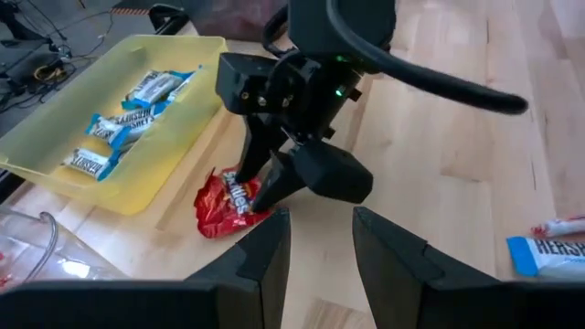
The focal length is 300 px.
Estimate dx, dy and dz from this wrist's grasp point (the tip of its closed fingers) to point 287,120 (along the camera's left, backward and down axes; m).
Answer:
(0.016, -0.131, -0.057)

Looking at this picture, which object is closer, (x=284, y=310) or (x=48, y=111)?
(x=284, y=310)

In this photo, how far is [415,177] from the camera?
286 mm

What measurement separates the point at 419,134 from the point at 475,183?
3.00 inches

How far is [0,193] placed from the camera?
0.371 metres

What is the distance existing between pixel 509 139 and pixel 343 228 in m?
0.194

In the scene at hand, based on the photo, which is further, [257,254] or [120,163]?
[120,163]

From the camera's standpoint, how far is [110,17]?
10.271 ft

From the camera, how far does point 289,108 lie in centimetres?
23.4

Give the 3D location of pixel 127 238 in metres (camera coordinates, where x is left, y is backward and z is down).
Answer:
(0.171, -0.299, 0.072)

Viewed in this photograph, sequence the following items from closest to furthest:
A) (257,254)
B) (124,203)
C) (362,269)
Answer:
(257,254)
(362,269)
(124,203)

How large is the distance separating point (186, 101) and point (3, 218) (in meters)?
0.259

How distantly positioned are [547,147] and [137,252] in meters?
0.409

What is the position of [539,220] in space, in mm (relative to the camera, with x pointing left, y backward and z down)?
(-201, -240, 44)

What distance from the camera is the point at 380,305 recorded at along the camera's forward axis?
0.080 meters

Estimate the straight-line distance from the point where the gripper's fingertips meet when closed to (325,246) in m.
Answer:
0.158

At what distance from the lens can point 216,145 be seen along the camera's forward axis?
0.363 meters

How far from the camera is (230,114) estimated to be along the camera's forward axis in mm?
396

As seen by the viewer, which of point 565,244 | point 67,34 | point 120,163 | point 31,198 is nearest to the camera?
point 565,244

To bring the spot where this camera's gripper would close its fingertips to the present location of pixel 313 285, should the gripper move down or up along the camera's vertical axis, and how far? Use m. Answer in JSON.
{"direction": "down", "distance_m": 0.077}

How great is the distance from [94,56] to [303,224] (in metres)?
3.131

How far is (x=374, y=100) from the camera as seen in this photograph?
36.4 centimetres

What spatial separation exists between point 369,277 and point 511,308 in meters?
0.052

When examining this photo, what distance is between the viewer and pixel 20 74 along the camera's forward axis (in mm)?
2521

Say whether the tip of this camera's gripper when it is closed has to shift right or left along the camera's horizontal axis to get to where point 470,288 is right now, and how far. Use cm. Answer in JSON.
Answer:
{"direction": "right", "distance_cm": 1.7}

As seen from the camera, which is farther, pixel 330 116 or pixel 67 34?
pixel 67 34

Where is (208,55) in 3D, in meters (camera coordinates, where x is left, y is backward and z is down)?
(0.122, -0.416, -0.158)
